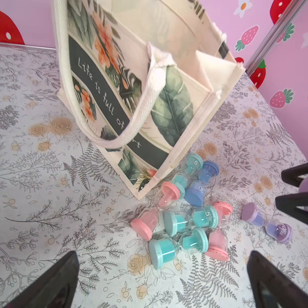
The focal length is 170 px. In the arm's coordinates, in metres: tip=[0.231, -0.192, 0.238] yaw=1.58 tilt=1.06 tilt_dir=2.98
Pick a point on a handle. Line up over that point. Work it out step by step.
Handle: at (146, 106)
Where the gripper would land: (122, 270)
Error right in the image ≈ -0.015 m (measured in the arm's xy plane; from this camera angle, the point appears right of the landing spot)
Error up in the image ≈ 0.132 m
Image right, in the arm's axes = (cos(yaw), sin(yaw)) = (cos(1.58), sin(1.58)) = (-0.009, 1.000)
Image up, in the arm's axes = (-sin(yaw), cos(yaw)) = (-1.000, -0.009)
Move = error right × image right + error up × image up = -0.015 × (-0.009, 1.000) + 0.132 × (-1.000, -0.009) = (-0.132, -0.016) m
New position = tip + move = (0.231, -0.192) + (-0.132, -0.016) = (0.099, -0.208) m
Length of the move = √((-0.132)² + (-0.016)²) = 0.133 m
Lined up to begin with (within 0.02 m)? 0.133 ≥ 0.02, so no
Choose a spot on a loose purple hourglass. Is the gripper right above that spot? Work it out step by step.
Loose purple hourglass: at (270, 224)
Where the gripper would land: (122, 270)
Error right in the image ≈ 0.314 m
Error up in the image ≈ 0.085 m
Image right, in the arm's axes = (cos(yaw), sin(yaw)) = (cos(1.58), sin(1.58)) = (-0.009, 1.000)
Image up, in the arm's axes = (-sin(yaw), cos(yaw)) = (-1.000, -0.009)
Move = error right × image right + error up × image up = 0.314 × (-0.009, 1.000) + 0.085 × (-1.000, -0.009) = (-0.088, 0.313) m
New position = tip + move = (0.231, -0.192) + (-0.088, 0.313) = (0.143, 0.121) m
Length of the move = √((-0.088)² + 0.313²) = 0.325 m
Lined up (within 0.02 m)? 0.325 ≥ 0.02, so no
